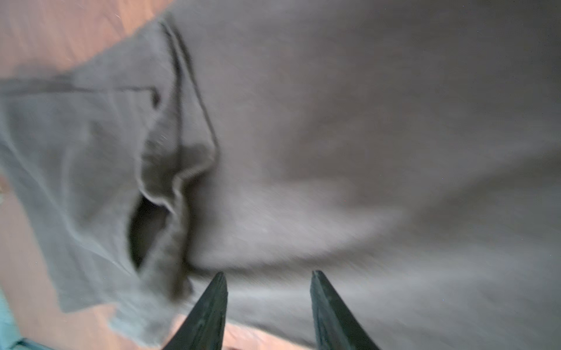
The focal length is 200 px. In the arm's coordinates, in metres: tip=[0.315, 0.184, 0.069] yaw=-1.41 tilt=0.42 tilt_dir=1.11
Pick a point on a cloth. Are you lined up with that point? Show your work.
Cloth: pixel (377, 113)
Spot straight below the gripper: (292, 230)
Gap right in the image ≈ 0.047 m
Gap up in the image ≈ 0.075 m
Image right, in the arm's axes = (cos(yaw), sin(yaw)) = (cos(-1.41), sin(-1.41)) = (0.160, -0.987)
Image up, in the arm's axes = (-sin(yaw), cos(yaw)) = (0.987, 0.160)
Move = gap right × image right + gap up × image up = 0.047 × (0.160, -0.987) + 0.075 × (0.987, 0.160) = (0.082, -0.034) m
New position = tip + move = (0.315, 0.184) + (0.082, -0.034) = (0.397, 0.150) m
Distance to move = √(0.082² + (-0.034)²) = 0.089 m
Lined up (within 0.02 m)? 0.089 ≥ 0.02, so no
